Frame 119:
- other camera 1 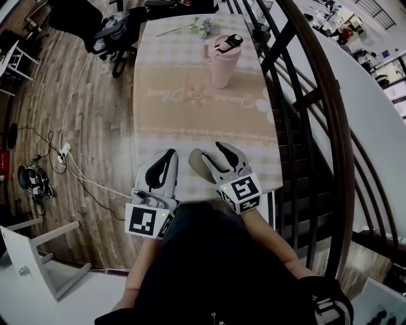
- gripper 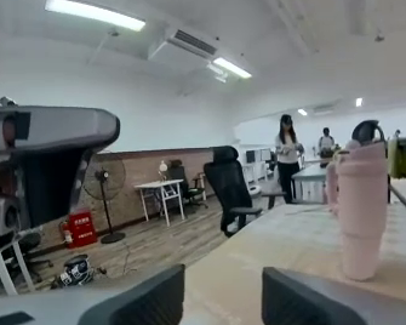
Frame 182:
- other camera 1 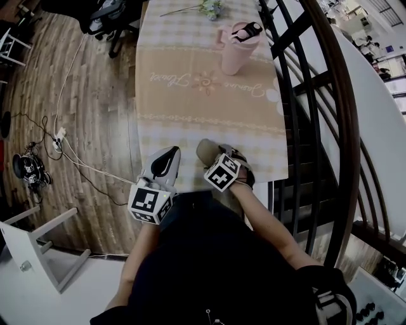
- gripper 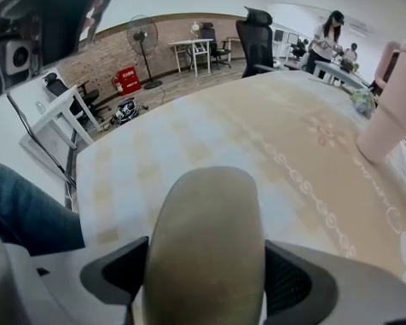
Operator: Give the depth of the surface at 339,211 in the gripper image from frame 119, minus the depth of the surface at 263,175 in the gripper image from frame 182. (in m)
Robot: 0.13 metres
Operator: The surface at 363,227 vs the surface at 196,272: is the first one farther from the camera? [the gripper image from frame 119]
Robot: no
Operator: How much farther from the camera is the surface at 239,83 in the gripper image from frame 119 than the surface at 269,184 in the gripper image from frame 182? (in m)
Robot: 5.18 metres
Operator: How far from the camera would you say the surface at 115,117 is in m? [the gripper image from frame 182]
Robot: 1.68 metres
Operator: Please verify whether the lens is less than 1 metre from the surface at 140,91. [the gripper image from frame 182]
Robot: no
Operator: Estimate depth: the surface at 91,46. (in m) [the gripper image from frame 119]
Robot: 2.79 metres
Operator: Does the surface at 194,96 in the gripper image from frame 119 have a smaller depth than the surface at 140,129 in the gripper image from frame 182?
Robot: no
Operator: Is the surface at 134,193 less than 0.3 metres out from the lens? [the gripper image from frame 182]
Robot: yes
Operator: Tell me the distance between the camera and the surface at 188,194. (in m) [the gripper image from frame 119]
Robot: 3.92 metres
